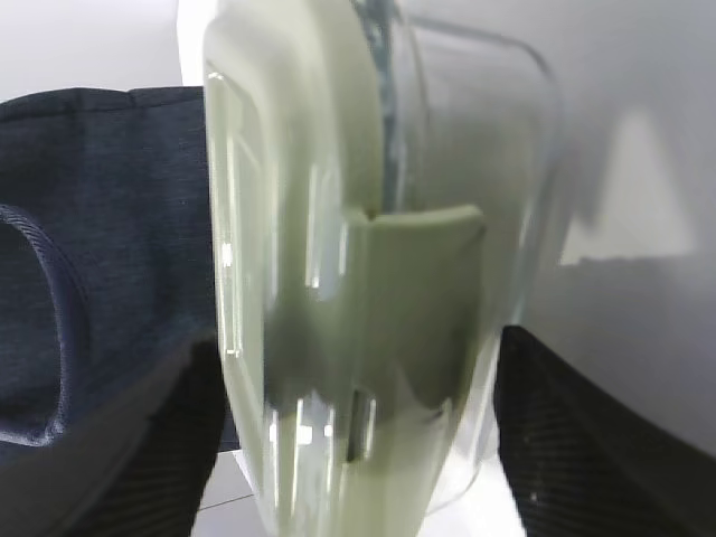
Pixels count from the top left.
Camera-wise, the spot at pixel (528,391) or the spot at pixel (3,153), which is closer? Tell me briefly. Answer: The spot at pixel (528,391).
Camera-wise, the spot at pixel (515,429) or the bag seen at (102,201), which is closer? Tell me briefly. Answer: The spot at pixel (515,429).
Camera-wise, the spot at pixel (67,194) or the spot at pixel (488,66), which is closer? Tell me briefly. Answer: The spot at pixel (488,66).
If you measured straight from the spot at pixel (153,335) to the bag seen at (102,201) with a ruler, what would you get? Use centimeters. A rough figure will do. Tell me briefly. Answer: Straight line: 8 cm.
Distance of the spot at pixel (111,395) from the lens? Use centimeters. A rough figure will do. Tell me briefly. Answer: Looks like 31 cm.
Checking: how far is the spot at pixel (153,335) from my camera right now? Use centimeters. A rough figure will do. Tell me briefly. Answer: Looks like 32 cm.
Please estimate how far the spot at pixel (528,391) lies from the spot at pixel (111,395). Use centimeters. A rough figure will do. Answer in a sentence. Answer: That's roughly 28 cm.
